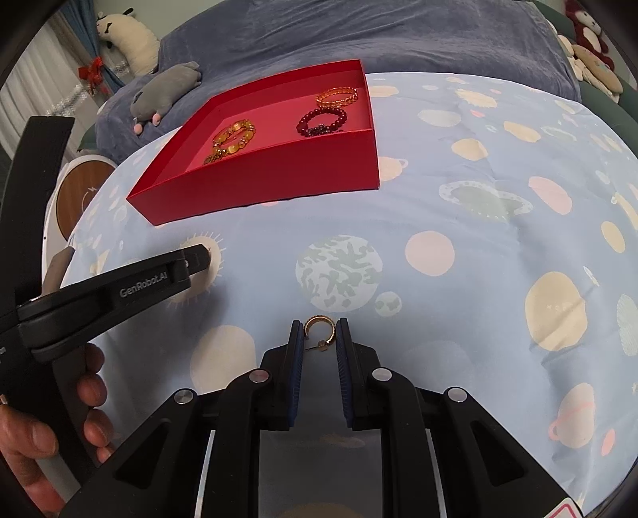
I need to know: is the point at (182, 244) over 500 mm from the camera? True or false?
false
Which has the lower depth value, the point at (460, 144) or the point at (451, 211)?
the point at (451, 211)
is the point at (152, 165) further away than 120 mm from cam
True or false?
true
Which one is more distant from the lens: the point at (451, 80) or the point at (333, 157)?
the point at (451, 80)
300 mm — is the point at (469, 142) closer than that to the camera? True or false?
true
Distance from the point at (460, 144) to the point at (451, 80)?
226 mm
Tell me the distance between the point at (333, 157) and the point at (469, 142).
143 mm
